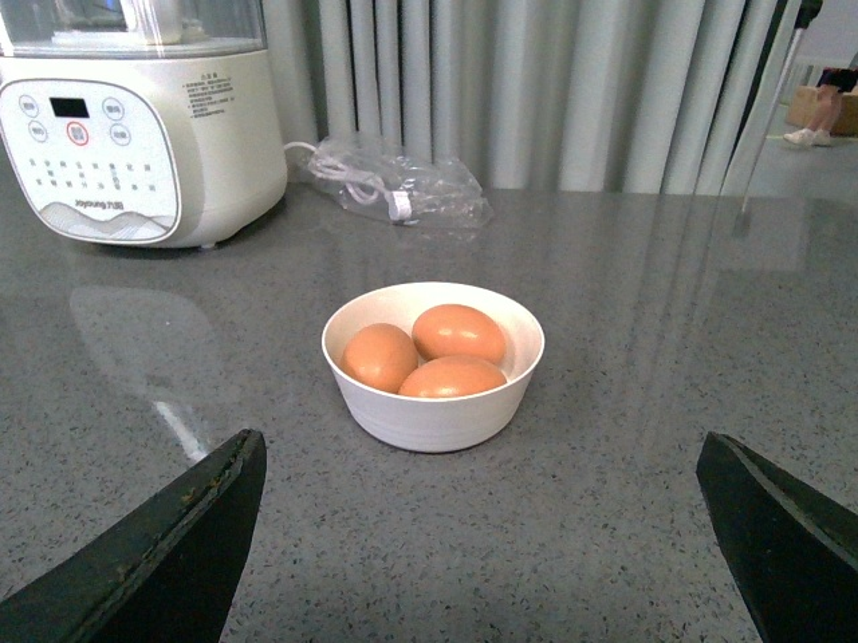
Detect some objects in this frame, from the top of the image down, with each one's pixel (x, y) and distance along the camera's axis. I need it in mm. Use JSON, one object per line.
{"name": "white curtain", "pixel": [599, 95], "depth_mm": 620}
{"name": "white kitchen appliance", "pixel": [125, 122], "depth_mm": 403}
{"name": "clear plastic bag", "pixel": [369, 176], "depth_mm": 607}
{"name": "white cable", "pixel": [365, 188], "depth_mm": 613}
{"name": "brown egg", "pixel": [449, 330], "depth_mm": 304}
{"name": "brown egg", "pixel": [380, 356], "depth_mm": 276}
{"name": "brown egg", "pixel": [459, 375], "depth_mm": 256}
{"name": "white bowl", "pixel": [414, 425], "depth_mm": 249}

